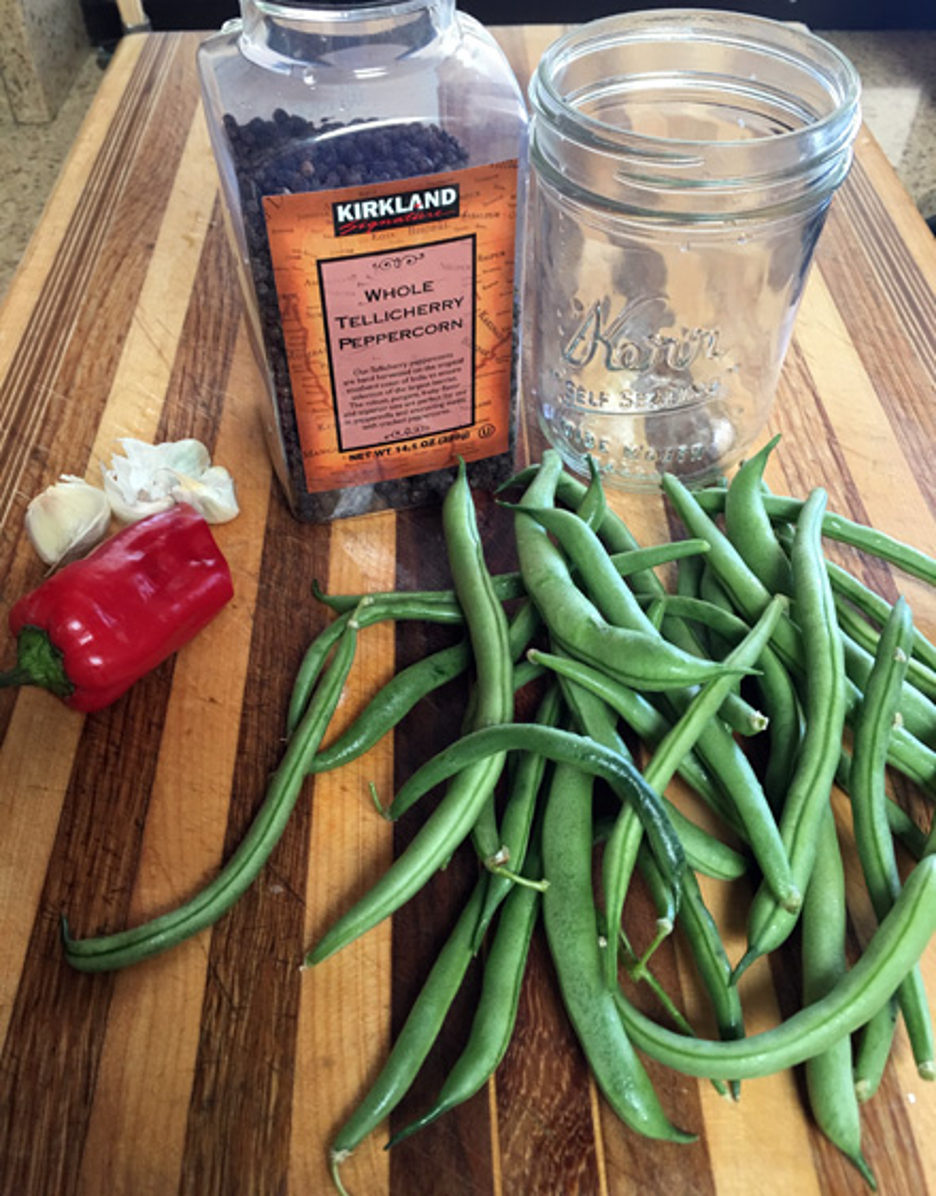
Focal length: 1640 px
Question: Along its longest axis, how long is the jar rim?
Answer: Around 8.7 centimeters, longest side.

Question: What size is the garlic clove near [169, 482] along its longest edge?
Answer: Best guess, 3.6 centimeters.

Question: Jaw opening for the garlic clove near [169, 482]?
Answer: It measures about 1.9 centimeters.

